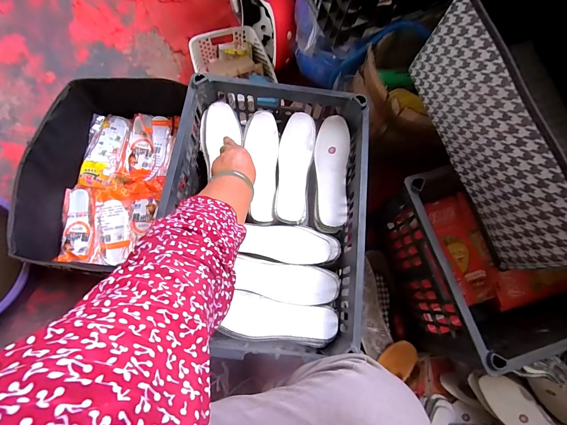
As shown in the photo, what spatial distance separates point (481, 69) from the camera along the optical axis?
43.0 centimetres

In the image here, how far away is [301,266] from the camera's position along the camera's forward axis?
0.57m

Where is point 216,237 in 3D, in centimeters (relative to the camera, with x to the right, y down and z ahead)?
(-7.1, 2.7, 32.4)

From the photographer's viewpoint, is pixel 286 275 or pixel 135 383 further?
pixel 286 275

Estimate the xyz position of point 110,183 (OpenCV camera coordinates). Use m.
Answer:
(-0.423, -0.071, 0.743)

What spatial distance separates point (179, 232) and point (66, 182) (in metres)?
0.60

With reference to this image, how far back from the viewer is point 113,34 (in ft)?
3.09

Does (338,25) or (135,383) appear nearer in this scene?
(135,383)

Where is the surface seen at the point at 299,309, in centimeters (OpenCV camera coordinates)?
(2.9, 17.4, 54.6)

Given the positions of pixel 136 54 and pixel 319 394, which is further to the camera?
pixel 136 54

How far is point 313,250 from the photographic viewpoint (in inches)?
22.73

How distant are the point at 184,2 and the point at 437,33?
0.85 meters

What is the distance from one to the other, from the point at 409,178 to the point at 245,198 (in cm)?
29.8

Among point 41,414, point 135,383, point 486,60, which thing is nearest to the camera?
point 41,414

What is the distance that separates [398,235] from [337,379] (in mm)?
429

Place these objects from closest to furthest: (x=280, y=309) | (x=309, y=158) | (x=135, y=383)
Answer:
(x=135, y=383) < (x=280, y=309) < (x=309, y=158)

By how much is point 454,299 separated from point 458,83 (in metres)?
0.34

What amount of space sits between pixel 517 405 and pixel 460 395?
0.364 ft

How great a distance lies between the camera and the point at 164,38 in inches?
37.10

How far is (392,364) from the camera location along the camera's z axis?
26.08 inches

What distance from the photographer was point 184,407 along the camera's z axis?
16.0 centimetres

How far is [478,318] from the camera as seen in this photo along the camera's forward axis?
71.2 centimetres

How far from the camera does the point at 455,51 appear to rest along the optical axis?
0.46m
